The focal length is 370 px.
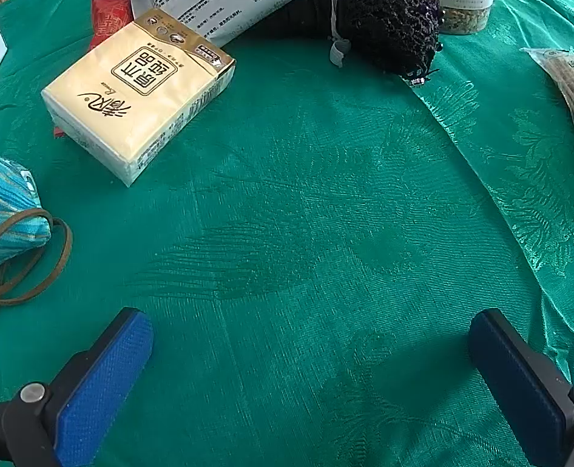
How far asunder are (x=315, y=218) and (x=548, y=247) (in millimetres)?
94

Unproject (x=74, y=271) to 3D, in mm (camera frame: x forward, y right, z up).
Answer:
(128, -82, -16)

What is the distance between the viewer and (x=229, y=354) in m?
0.111

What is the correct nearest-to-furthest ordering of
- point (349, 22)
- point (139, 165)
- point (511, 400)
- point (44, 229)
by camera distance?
point (511, 400) < point (44, 229) < point (139, 165) < point (349, 22)

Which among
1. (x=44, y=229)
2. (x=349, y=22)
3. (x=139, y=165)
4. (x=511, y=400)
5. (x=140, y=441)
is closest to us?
(x=511, y=400)

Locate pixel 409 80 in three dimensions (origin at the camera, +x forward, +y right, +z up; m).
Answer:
(0.171, 0.062, 0.077)

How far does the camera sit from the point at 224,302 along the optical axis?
0.121m

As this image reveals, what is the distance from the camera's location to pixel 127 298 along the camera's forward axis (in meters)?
0.122

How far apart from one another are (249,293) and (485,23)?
241 mm

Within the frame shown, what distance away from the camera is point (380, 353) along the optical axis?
0.358 ft

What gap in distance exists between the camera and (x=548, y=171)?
14.2cm

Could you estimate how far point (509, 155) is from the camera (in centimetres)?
14.8

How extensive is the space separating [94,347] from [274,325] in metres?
0.055

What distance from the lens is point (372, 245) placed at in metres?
0.129

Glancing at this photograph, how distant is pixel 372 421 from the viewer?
0.098m

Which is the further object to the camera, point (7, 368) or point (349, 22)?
point (349, 22)

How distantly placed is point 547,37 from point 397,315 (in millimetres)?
260

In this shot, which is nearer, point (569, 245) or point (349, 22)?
point (569, 245)

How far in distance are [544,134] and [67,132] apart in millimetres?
228

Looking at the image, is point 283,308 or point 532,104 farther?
point 532,104

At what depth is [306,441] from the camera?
0.096 meters

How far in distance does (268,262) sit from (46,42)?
11.01 inches

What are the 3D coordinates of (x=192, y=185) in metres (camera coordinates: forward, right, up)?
(0.147, -0.038, 0.019)
